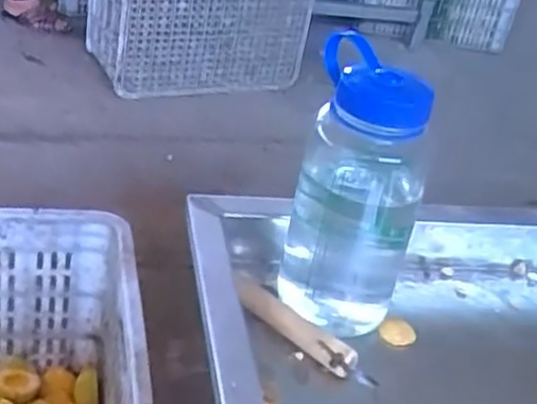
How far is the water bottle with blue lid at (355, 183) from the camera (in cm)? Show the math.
Edge pixels: (372, 47), (316, 325)
True span ~ 22.0 cm
Span in the image = sqrt((372 - 316)**2 + (325 - 47)**2) = 284 px
Focal length ~ 710 px
Distance = focal length * true span / span in the image = 710 * 22.0 / 284 = 55.0 cm
